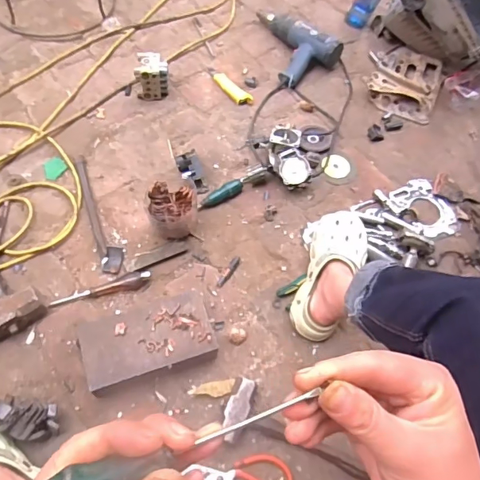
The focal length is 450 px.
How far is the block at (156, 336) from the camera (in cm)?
81.4
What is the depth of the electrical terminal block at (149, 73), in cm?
110.5
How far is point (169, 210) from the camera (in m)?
0.864
